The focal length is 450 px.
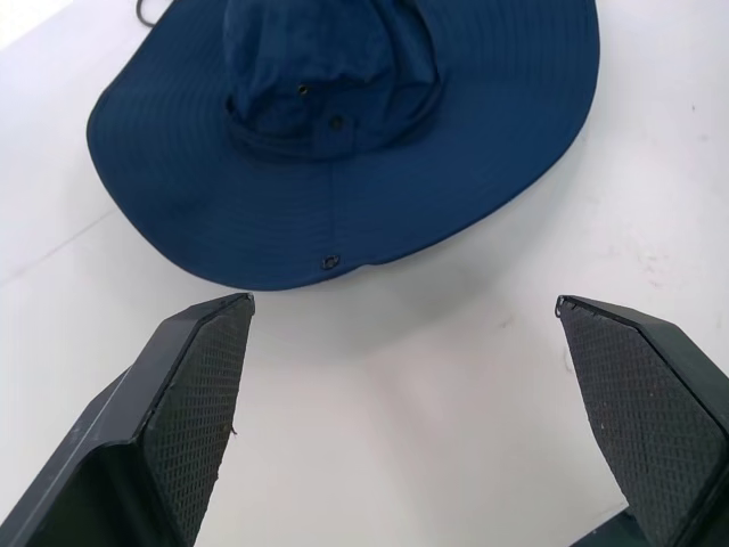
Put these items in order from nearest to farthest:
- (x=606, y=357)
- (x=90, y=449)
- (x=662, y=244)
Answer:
(x=90, y=449)
(x=606, y=357)
(x=662, y=244)

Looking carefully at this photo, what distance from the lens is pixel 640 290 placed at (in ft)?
0.726

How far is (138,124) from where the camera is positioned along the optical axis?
265 mm

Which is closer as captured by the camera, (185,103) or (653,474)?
(653,474)

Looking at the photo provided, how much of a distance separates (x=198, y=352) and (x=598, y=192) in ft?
0.767

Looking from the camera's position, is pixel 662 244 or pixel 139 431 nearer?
pixel 139 431

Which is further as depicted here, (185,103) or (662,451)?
(185,103)

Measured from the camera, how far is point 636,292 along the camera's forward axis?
22.1 cm

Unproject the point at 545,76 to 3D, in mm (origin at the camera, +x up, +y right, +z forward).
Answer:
(106, 97, 238)

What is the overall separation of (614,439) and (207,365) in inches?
2.91

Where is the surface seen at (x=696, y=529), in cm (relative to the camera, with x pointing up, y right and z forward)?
(-3.5, 4.5, 6.1)

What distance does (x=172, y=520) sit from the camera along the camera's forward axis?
0.207ft

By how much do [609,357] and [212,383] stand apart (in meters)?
0.072

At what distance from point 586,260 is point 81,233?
329mm

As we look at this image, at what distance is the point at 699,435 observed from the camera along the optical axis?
2.44 inches

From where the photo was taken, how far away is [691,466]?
62mm

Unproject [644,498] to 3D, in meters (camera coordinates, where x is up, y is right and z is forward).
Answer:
(-0.037, 0.046, 0.073)

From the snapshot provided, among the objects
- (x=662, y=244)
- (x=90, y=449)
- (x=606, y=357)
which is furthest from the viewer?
(x=662, y=244)

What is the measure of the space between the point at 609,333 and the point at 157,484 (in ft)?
0.253

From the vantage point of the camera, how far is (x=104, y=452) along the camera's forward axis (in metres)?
0.056

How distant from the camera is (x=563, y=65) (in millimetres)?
237

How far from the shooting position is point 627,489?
0.076 metres
